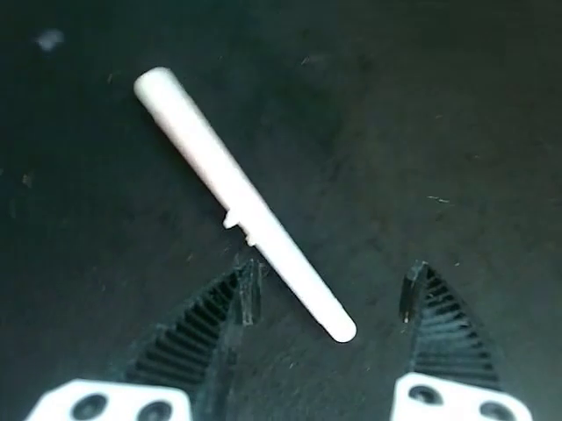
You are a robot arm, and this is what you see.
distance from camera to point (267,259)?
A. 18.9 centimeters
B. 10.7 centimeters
A. 18.9 centimeters
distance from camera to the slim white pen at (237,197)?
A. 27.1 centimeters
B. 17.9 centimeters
B. 17.9 centimeters
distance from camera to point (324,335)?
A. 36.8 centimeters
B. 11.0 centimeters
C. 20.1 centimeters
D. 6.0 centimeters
C. 20.1 centimeters
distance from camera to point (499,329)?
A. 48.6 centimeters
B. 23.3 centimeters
B. 23.3 centimeters
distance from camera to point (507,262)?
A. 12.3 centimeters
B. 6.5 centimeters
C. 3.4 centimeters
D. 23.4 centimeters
D. 23.4 centimeters
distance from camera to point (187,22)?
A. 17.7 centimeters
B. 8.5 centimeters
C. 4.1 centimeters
A. 17.7 centimeters
